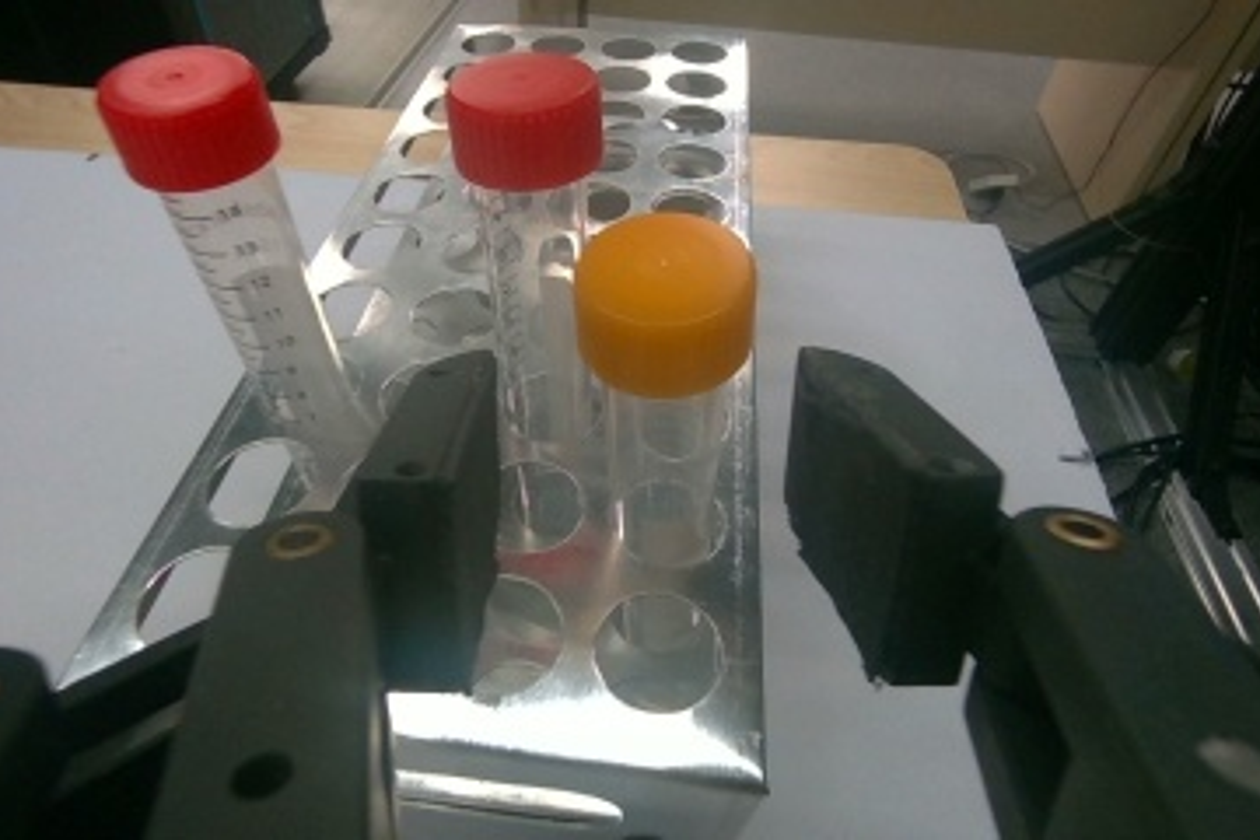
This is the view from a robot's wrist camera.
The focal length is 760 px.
Left/right direction to push the orange-capped tube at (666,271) to the red cap at (180,96): left.
The vertical direction in the picture that takes the orange-capped tube to the red cap at (180,96) is up.
